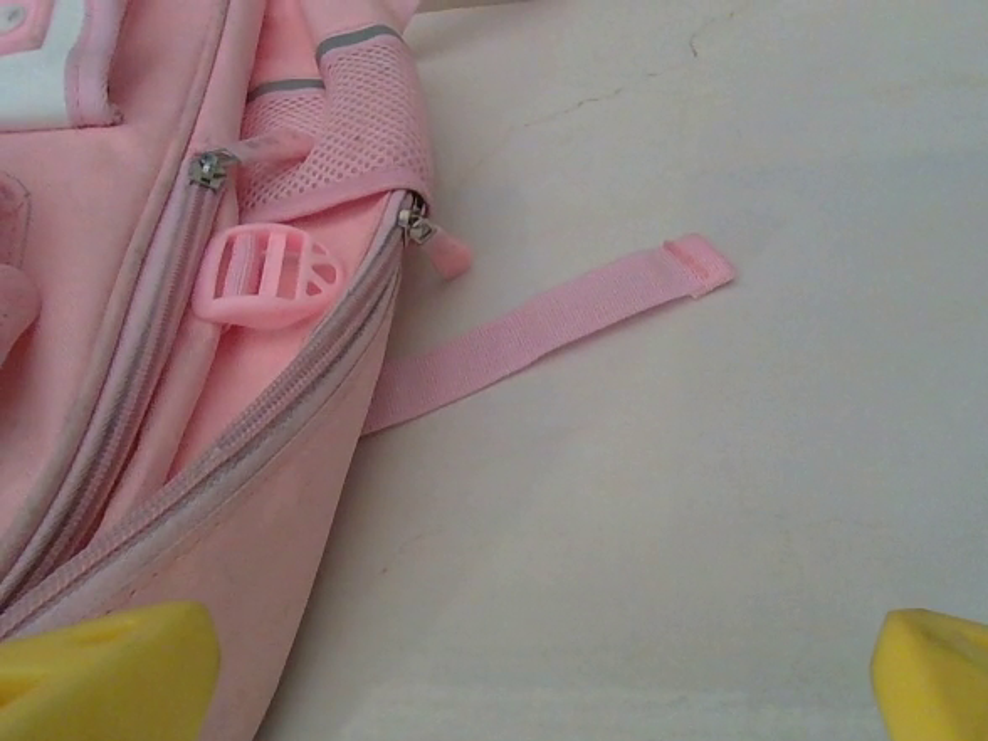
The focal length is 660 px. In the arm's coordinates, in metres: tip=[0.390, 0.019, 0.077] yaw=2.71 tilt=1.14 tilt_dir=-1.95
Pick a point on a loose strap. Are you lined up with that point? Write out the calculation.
Loose strap: pixel (538, 328)
Where the gripper would land, going straight down: (577, 736)
Offset right in the image ~ -0.009 m
Offset up in the image ~ 0.124 m
Image right, in the arm's axes = (cos(yaw), sin(yaw)) = (cos(2.71), sin(2.71)) = (-0.908, 0.418)
Image up, in the arm's axes = (-sin(yaw), cos(yaw)) = (-0.418, -0.908)
Move = offset right * image right + offset up * image up = -0.009 * (-0.908, 0.418) + 0.124 * (-0.418, -0.908) = (-0.044, -0.116) m
New position = tip + move = (0.390, 0.019) + (-0.044, -0.116) = (0.346, -0.097) m
Length of the move = sqrt((-0.044)**2 + (-0.116)**2) = 0.124 m
Lined up (within 0.02 m)? 0.124 >= 0.02, so no
